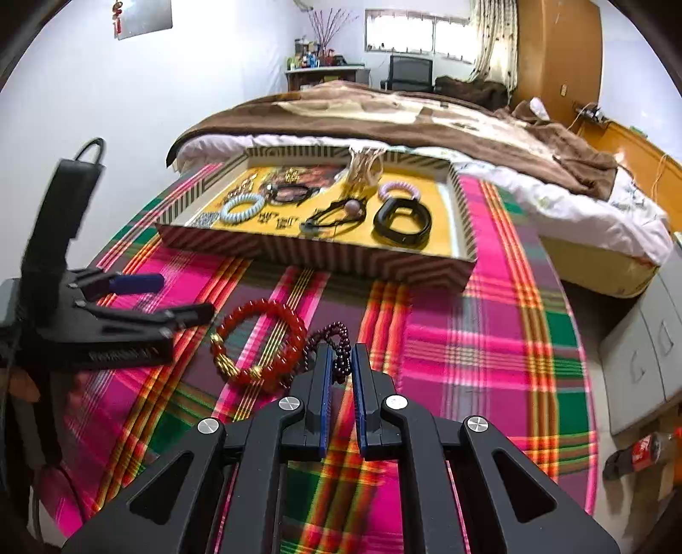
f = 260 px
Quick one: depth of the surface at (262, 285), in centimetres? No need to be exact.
approx. 21 centimetres

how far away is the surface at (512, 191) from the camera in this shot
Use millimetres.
approx. 493 millimetres

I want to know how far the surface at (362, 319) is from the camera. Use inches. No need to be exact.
approx. 7 inches

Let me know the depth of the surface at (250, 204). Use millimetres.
approx. 300 millimetres

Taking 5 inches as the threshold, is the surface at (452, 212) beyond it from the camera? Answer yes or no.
yes

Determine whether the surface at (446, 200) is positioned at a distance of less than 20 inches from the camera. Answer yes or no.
yes

